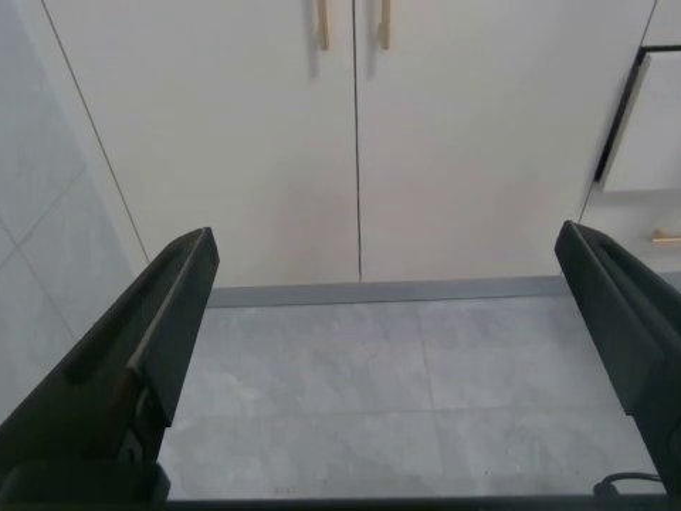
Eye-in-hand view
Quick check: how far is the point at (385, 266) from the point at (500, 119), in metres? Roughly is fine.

Measured in 3D, the distance from the point at (385, 266) to the point at (500, 119) is 0.34 m.

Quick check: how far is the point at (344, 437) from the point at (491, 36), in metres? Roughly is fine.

Measured in 3D, the distance from the point at (344, 437) to the point at (491, 36) is 0.65 m.

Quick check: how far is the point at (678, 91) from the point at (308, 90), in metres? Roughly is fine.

Measured in 3D, the distance from the point at (678, 91) to the point at (308, 90) is 0.56 m.

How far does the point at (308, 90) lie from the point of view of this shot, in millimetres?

The z-distance from the camera to the point at (308, 90) is 667 mm.

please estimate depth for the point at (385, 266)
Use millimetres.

The point at (385, 266) is at a depth of 898 mm.

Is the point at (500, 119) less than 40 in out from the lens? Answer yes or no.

yes

